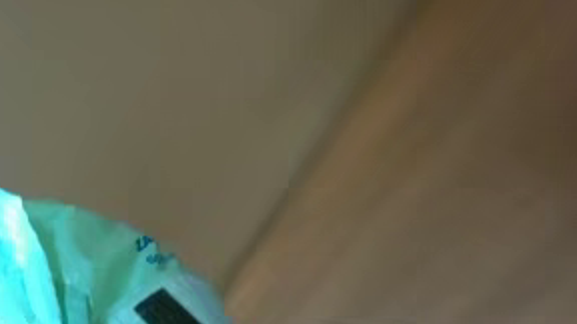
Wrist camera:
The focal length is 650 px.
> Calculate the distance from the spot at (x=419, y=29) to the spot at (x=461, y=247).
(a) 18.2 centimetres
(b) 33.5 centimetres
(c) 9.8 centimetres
c
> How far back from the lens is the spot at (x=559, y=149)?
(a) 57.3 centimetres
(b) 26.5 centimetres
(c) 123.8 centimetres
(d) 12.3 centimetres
b
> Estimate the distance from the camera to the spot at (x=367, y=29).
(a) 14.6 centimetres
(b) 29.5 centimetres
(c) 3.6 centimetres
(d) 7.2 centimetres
b
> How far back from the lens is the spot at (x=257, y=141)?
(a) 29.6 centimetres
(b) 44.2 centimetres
a
